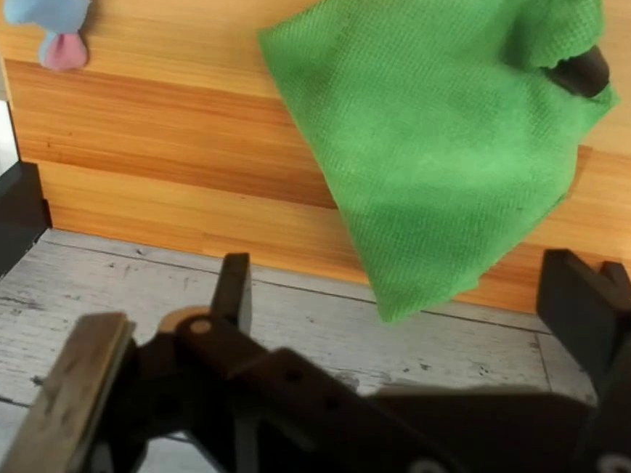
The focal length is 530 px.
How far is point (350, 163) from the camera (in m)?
0.253
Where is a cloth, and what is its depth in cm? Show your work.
Location: (426, 116)
Edges: (324, 177), (600, 51)
Size in pixels = √((600 - 324)² + (177 - 51)²) = 303 px
Real size ≈ 12.6 cm
Distance = focal length · real size / size in pixels = 530 · 12.6 / 303 = 22.0 cm
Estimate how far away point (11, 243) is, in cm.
30.5
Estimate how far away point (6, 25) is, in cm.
27.3
